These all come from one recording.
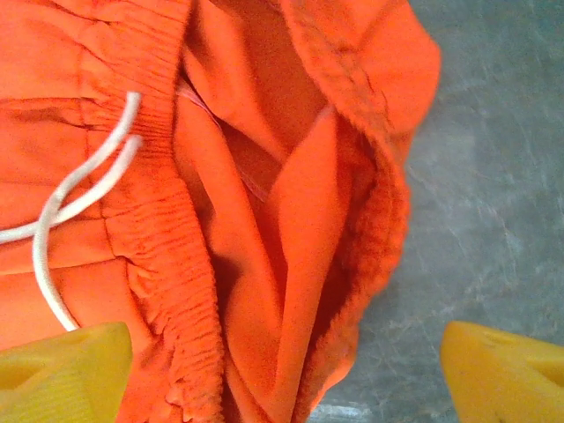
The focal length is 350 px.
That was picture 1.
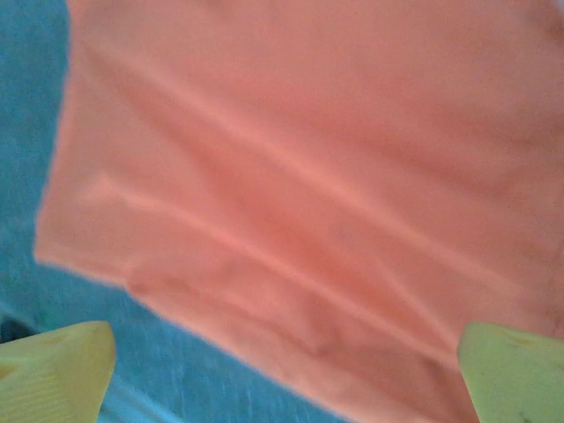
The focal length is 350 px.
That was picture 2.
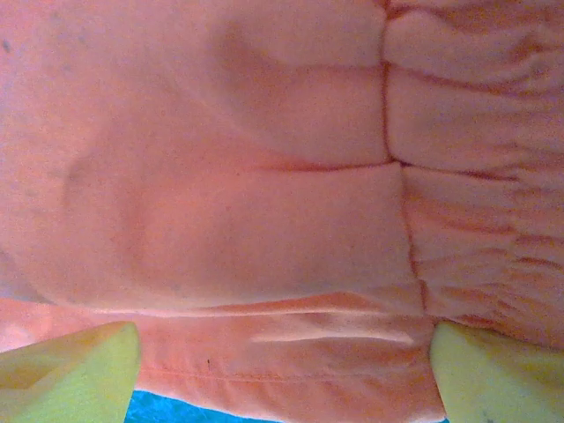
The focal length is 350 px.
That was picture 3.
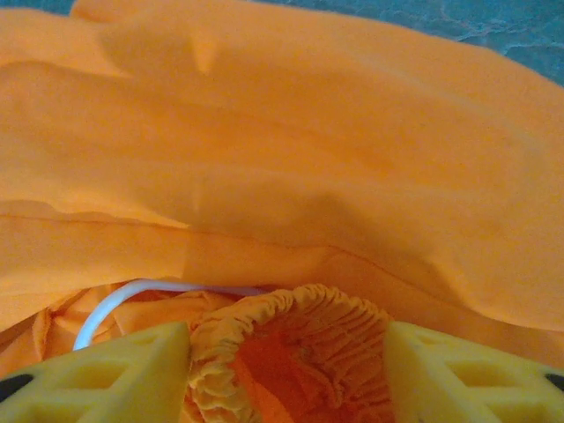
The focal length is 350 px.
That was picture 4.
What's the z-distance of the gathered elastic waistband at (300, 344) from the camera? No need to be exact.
around 122 mm
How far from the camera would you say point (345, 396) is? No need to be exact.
around 120 mm
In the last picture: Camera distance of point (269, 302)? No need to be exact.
around 103 mm
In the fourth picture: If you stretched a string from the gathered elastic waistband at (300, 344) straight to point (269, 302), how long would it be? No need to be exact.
around 29 mm
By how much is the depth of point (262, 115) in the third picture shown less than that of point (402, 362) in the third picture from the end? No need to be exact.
129 mm
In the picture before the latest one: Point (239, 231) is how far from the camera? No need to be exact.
around 89 mm
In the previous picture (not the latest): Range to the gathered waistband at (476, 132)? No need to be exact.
around 70 mm
